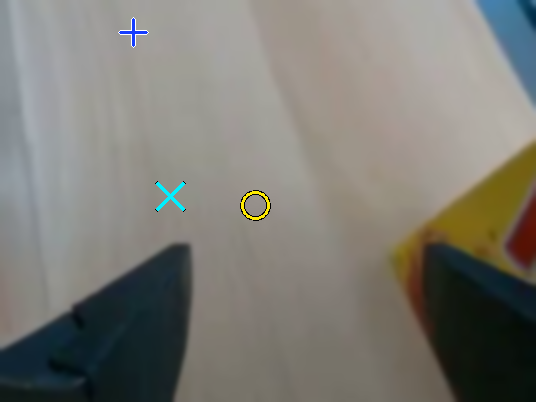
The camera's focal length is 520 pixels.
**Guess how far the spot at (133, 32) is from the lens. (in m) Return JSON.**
{"estimate_m": 0.190}

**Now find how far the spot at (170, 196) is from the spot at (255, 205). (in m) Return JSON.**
{"estimate_m": 0.028}

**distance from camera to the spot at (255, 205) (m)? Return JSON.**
{"estimate_m": 0.173}

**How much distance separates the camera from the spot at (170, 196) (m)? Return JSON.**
{"estimate_m": 0.168}

